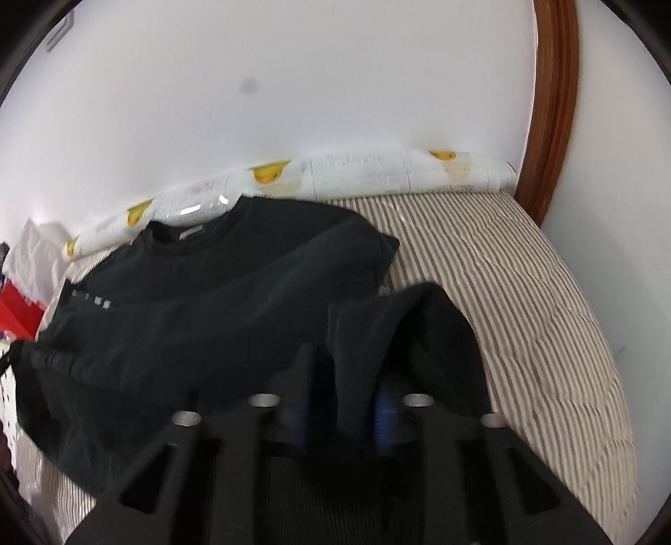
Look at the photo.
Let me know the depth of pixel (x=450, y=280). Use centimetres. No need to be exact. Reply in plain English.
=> I'd say 24 cm.
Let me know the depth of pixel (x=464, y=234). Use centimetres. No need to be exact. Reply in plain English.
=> I'd say 27 cm.
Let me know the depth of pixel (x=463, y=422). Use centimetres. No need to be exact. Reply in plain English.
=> I'd say 7 cm.
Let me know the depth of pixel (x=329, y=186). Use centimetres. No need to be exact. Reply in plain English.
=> I'd say 32 cm.
